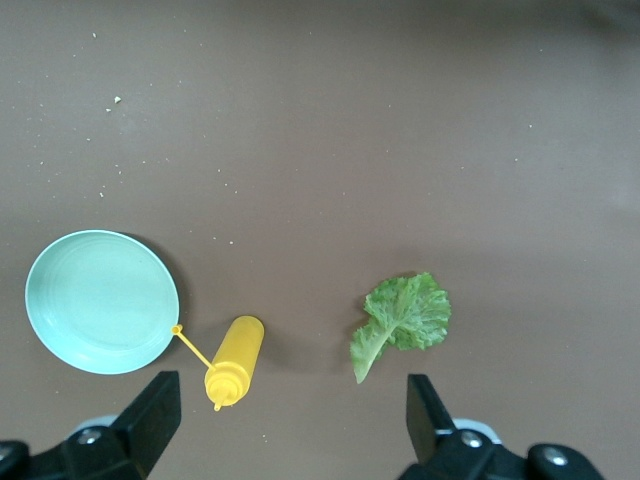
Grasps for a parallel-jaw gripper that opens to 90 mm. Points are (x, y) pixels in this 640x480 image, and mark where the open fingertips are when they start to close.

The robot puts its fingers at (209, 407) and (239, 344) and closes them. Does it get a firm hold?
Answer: Yes

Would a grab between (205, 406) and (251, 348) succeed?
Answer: Yes

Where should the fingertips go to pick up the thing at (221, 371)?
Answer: [[187, 364], [264, 394]]

